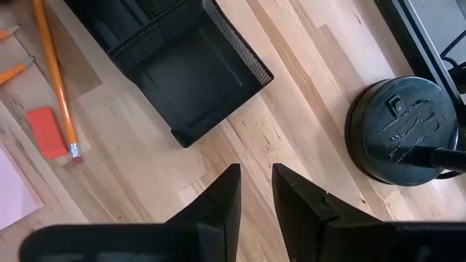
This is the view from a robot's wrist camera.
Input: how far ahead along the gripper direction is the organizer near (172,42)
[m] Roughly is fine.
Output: 0.16 m.
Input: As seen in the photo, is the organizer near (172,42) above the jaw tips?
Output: Yes.
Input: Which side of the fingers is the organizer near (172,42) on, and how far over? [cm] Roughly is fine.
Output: My estimate is 8 cm to the left.
